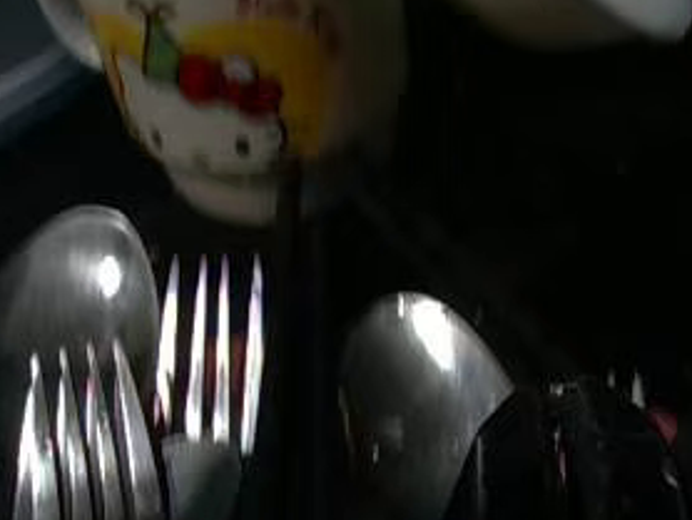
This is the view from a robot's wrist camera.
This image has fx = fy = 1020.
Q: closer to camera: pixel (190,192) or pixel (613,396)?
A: pixel (613,396)
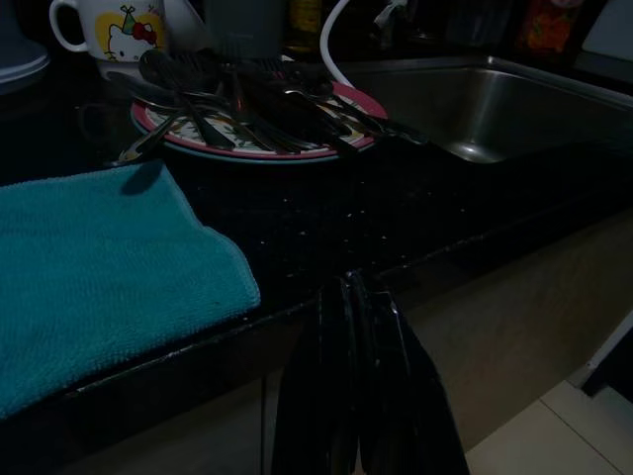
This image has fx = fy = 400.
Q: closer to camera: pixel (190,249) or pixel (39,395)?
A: pixel (39,395)
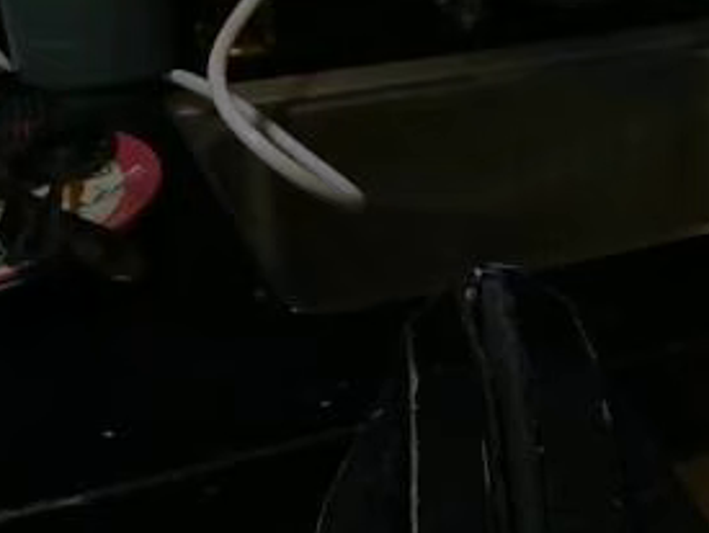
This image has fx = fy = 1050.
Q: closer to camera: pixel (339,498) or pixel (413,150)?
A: pixel (339,498)
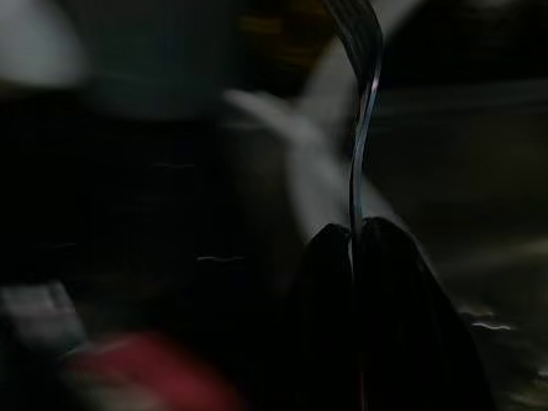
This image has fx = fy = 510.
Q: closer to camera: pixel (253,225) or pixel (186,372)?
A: pixel (186,372)
